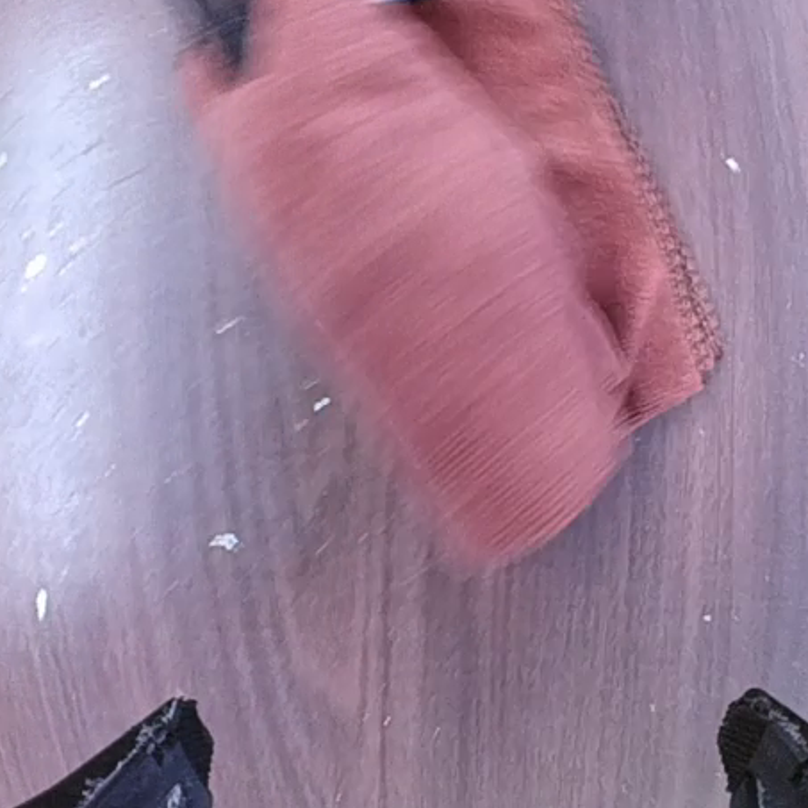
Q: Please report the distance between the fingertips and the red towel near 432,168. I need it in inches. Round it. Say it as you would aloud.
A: four inches
